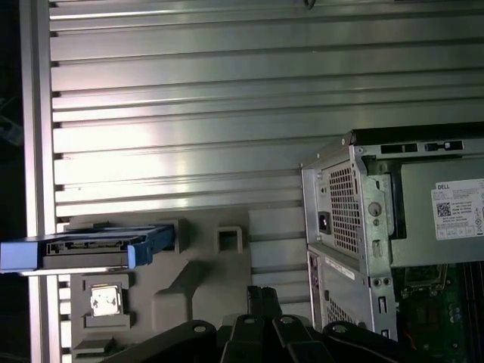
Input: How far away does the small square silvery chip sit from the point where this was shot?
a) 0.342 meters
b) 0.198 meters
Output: a) 0.342 meters
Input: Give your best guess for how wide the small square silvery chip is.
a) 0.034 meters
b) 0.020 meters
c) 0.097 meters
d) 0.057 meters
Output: a) 0.034 meters
